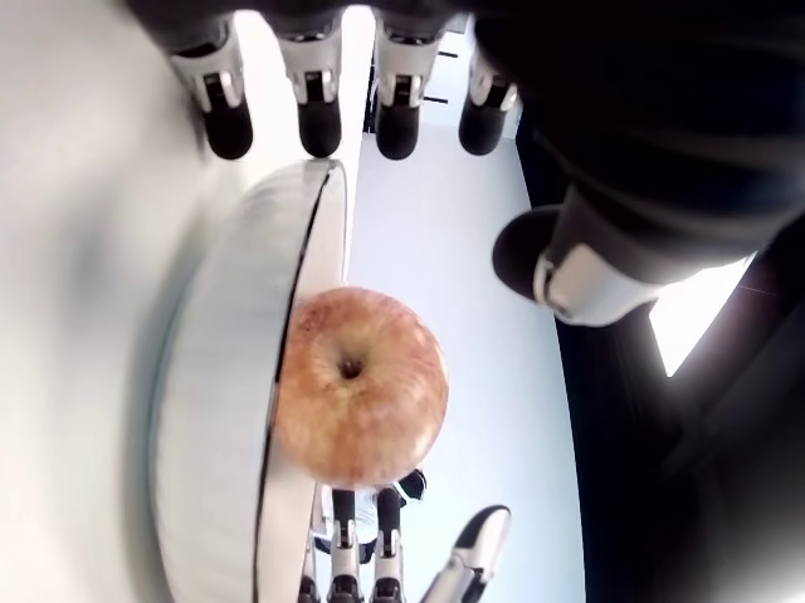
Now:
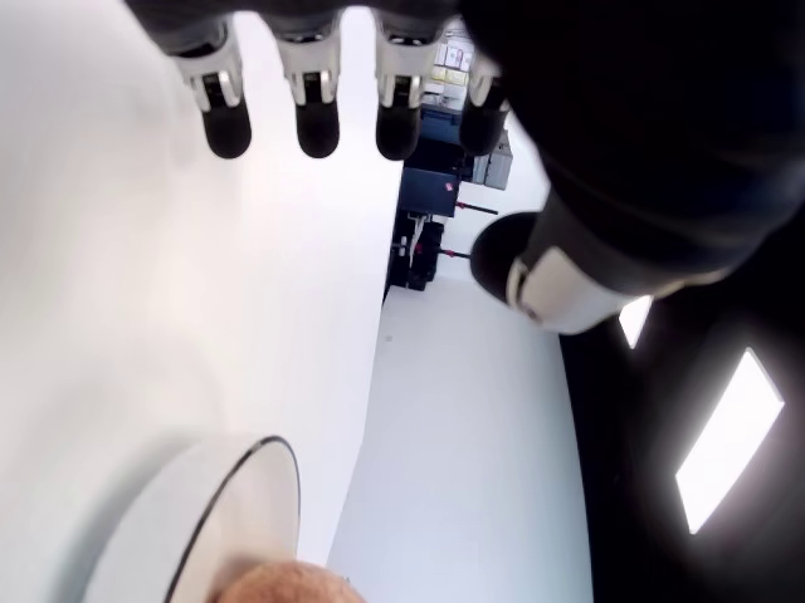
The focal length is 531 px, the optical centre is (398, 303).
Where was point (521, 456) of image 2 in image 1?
[493, 294]
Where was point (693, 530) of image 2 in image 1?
[670, 373]
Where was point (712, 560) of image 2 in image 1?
[691, 407]
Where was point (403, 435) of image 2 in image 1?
[374, 278]
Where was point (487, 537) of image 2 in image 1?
[465, 377]
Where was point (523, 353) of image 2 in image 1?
[489, 192]
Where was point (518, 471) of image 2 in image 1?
[491, 309]
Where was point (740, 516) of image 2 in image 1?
[716, 363]
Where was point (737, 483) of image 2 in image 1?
[713, 327]
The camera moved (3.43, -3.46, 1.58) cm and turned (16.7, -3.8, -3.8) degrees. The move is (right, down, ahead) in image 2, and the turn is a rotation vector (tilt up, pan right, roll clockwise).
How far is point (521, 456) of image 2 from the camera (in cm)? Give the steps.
Match in image 1: (493, 294)
Lens distortion: too large to triangulate
Depth ≈ 571.2 cm
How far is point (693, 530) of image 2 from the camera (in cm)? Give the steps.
Match in image 1: (670, 373)
Lens distortion: too large to triangulate
Depth ≈ 290.3 cm
